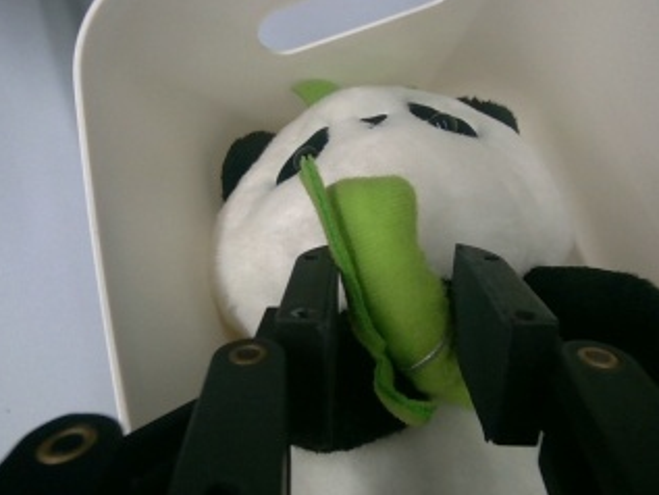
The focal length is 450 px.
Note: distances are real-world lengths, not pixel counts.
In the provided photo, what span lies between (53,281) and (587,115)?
31.0 cm

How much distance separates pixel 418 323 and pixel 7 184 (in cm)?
31.5

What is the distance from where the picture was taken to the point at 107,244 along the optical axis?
0.12m

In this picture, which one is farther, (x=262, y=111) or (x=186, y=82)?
(x=262, y=111)

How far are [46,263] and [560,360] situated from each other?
307mm

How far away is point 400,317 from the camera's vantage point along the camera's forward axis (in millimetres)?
97

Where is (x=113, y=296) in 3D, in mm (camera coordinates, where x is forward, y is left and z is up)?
(120, 56, -13)

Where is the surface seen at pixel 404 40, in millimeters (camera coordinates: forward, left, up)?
(201, -34, 93)

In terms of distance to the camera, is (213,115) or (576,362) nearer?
(576,362)

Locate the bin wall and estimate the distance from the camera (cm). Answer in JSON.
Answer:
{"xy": [150, 123], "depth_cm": 15.6}

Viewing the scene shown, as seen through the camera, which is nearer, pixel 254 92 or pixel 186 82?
pixel 186 82

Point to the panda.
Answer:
(491, 194)

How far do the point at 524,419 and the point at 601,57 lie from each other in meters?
0.17

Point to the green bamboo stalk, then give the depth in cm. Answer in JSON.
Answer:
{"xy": [379, 252], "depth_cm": 9.8}

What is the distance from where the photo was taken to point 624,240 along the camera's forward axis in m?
0.20

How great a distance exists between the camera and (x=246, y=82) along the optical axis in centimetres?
19.0

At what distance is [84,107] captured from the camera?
12.7 centimetres

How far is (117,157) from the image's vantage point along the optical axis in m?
0.14

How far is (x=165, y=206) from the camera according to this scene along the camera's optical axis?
15.5 cm

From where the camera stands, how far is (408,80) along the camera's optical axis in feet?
0.75
